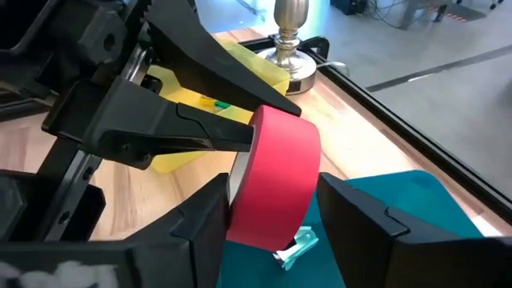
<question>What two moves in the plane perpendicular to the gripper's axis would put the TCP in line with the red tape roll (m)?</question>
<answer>0.003 meters left / 0.014 meters up</answer>
